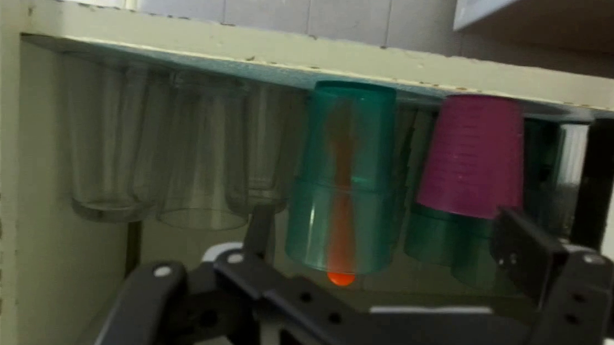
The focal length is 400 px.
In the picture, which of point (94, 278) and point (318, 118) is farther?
point (94, 278)

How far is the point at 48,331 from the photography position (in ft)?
1.04

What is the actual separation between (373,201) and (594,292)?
0.697ft

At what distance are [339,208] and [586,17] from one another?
329mm

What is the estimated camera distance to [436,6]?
547 mm

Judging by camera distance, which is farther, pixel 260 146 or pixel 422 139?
pixel 422 139

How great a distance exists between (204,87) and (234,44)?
0.14 metres

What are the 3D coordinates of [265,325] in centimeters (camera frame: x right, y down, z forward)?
(-1.0, 3.6, 9.6)

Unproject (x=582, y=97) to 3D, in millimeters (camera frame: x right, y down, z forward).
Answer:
(188, -51, 279)

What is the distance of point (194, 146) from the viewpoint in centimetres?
39.9

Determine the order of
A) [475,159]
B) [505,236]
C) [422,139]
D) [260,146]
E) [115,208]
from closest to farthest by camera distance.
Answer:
[505,236] → [475,159] → [115,208] → [260,146] → [422,139]

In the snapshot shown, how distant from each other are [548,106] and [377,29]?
29.6 cm

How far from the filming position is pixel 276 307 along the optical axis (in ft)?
0.29

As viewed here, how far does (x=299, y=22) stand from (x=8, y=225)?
401 mm

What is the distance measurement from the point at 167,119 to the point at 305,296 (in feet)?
1.08

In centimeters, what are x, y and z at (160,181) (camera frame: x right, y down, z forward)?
(-14.2, 0.9, 39.3)

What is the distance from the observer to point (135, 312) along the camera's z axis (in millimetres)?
92

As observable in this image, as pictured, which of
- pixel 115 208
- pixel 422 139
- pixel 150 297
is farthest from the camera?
pixel 422 139

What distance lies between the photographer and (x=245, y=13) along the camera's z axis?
0.52 meters

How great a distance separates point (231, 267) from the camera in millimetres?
111

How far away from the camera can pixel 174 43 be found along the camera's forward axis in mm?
243

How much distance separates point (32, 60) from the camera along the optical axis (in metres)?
0.26

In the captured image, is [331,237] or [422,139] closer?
[331,237]
